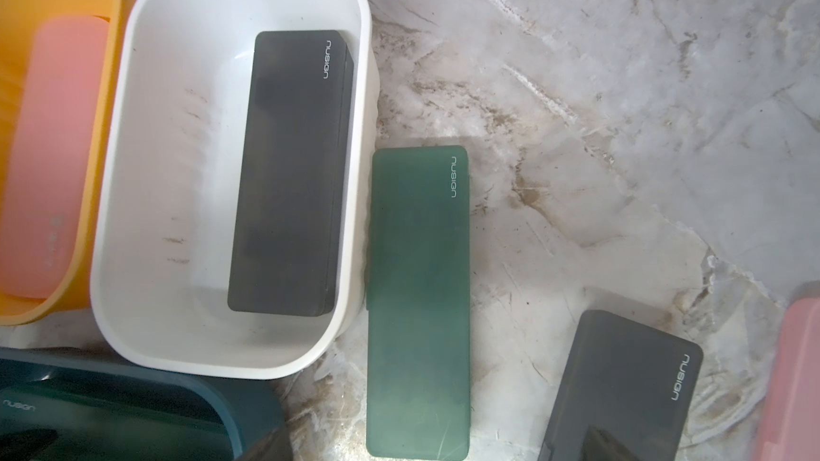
**Question:** Based on this photo, does the end effector appear right of the teal tub near (200, 385)?
**Answer:** yep

**Question:** In what sideways direction, relative to this photo, does the white tub near (112, 180) have to be moved to line up with the gripper?
**Answer:** right

**Question:** Given the fingertips' 10 centimeters straight-line range, does the black case near (292, 170) lie out of range?
**Answer:** yep

**Question:** Compared to the black case near (292, 170), is the teal tub near (200, 385) down or up on screen?
**Answer:** down

**Question:** Answer up or down. In the frame, which way is the teal tub near (200, 385) from the white tub near (112, 180)?
**Answer:** down

